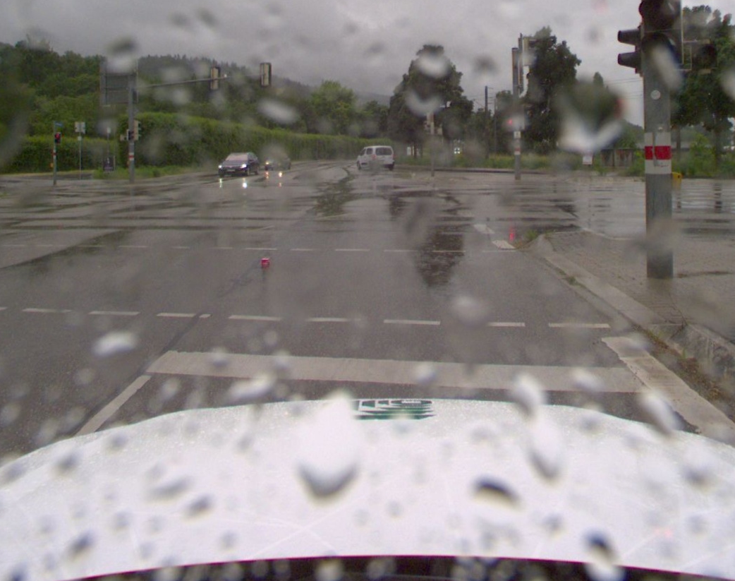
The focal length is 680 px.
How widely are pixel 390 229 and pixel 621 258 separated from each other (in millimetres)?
4689

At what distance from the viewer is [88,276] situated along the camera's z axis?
332 inches

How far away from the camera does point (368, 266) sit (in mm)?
8573

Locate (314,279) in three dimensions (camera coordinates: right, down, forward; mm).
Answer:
(-592, -155, 7837)

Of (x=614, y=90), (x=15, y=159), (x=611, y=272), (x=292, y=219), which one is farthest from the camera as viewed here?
(x=15, y=159)

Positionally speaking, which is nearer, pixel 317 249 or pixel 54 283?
pixel 54 283

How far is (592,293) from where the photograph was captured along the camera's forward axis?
707 cm

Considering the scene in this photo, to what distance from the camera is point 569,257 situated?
8982mm

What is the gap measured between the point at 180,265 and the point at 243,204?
9648 millimetres

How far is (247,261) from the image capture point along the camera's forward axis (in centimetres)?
927

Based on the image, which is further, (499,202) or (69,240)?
(499,202)

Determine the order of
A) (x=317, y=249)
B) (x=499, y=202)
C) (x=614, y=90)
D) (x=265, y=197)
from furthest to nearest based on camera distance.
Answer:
(x=265, y=197) → (x=499, y=202) → (x=317, y=249) → (x=614, y=90)

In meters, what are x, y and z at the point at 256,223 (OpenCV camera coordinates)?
(-2.27, -1.37, 13.96)

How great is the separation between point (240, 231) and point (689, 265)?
7.58 meters

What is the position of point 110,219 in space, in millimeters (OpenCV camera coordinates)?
(-5604, -1547, 14906)

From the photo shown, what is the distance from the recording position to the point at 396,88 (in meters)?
62.6

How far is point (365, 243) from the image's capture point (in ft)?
34.4

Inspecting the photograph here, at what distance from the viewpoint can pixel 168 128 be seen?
158 feet

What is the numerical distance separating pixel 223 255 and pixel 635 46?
5992 millimetres

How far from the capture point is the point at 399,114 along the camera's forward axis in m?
52.7

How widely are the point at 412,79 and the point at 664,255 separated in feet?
148

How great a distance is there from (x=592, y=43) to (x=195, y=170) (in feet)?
135

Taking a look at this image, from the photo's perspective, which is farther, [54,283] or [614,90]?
[54,283]
